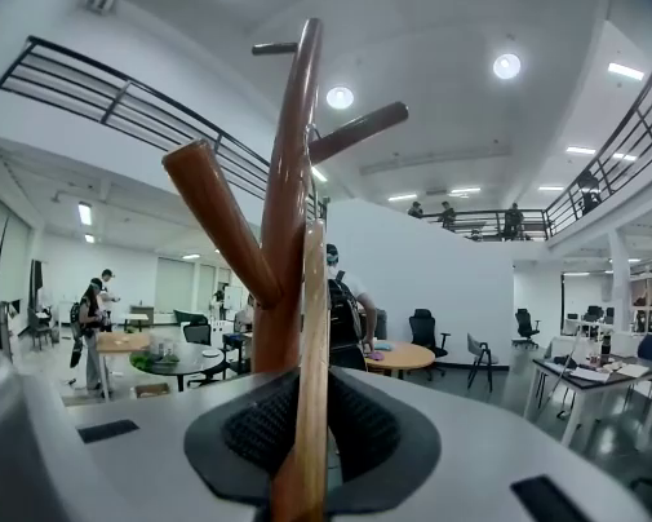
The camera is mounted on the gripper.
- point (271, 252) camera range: 0.12m
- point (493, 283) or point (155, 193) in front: point (155, 193)
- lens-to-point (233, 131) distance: 2.84m
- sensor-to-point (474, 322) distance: 3.38m
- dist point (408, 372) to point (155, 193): 5.14m
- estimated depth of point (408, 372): 3.38m
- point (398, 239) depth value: 4.33m
